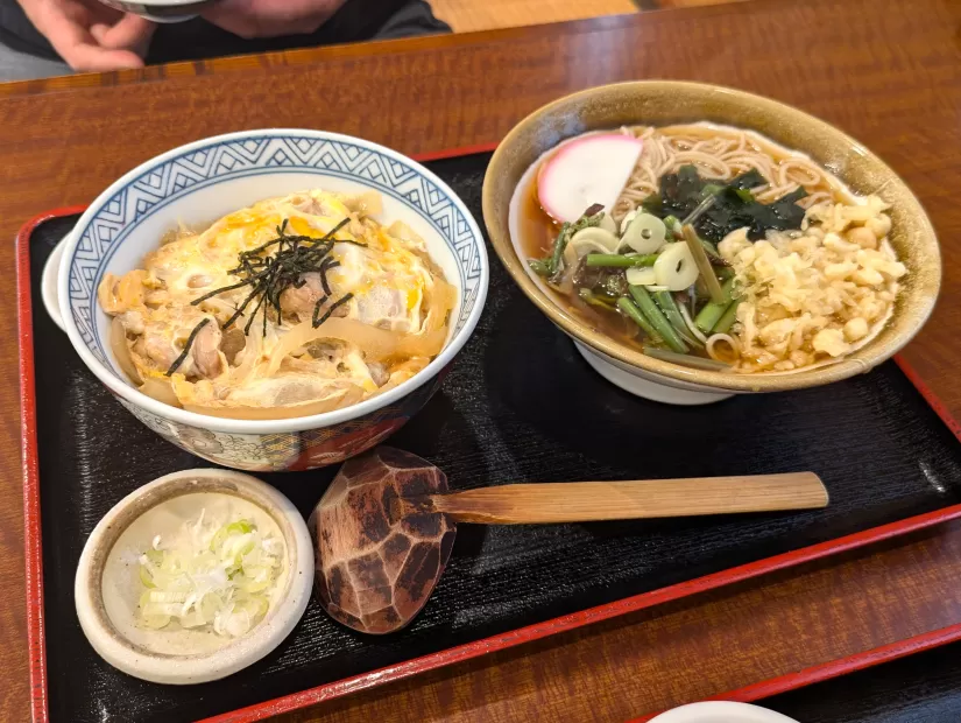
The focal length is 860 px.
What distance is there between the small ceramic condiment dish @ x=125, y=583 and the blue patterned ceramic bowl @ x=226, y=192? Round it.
A string stretched from the small ceramic condiment dish @ x=125, y=583 to the blue patterned ceramic bowl @ x=226, y=192 would measure 6 in.
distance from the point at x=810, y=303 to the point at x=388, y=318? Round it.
The distance of the point at x=810, y=303 from the point at x=388, y=318 is about 7 in.
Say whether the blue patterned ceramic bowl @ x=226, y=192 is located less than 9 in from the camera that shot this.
no
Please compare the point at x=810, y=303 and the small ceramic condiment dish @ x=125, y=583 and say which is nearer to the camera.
Weighing the point at x=810, y=303 against the small ceramic condiment dish @ x=125, y=583 for camera distance, the nearer is the small ceramic condiment dish @ x=125, y=583.
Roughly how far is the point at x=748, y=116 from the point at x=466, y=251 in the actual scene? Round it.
Straight-line distance, the point at x=748, y=116 to the point at x=466, y=251: 7 in.
